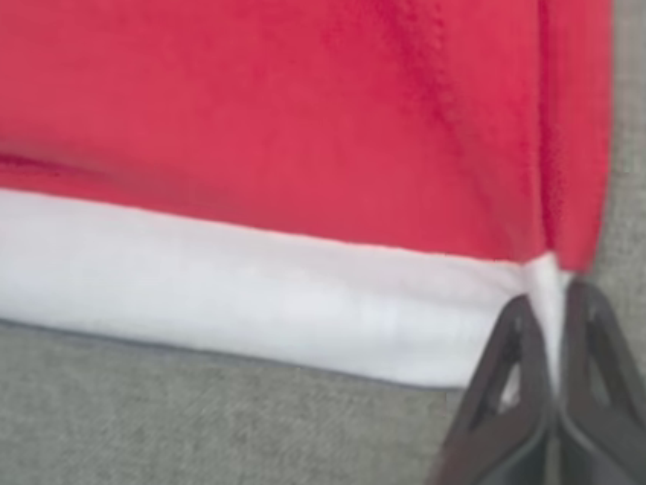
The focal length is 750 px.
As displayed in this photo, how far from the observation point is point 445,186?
113 mm

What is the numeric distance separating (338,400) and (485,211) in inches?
1.40

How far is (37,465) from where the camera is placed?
0.14 metres

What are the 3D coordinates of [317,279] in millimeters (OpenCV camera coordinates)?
(-1, 6, 118)

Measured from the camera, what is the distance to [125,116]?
0.14 metres

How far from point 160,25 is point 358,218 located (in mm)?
56

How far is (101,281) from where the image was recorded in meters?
0.14

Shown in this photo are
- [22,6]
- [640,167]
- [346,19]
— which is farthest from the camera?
[22,6]

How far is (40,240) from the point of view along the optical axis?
0.480ft

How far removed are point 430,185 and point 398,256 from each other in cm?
1.2

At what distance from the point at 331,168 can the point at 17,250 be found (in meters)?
0.06

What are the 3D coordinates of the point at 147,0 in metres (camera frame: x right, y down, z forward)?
(-0.031, -0.044, 0.150)

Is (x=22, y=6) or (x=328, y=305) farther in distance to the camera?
(x=22, y=6)

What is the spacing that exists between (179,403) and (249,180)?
3.7 cm

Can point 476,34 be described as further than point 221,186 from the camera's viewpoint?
No

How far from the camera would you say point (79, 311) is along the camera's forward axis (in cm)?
13.8

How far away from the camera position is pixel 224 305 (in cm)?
12.5

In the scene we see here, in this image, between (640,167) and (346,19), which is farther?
(346,19)

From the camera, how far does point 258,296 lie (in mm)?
122

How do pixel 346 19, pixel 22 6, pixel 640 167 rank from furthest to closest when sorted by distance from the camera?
pixel 22 6 > pixel 346 19 > pixel 640 167

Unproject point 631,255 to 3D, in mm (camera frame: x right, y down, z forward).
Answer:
(41, 2, 97)

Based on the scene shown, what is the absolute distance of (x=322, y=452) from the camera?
0.12 meters

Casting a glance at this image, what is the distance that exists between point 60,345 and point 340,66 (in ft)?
0.22
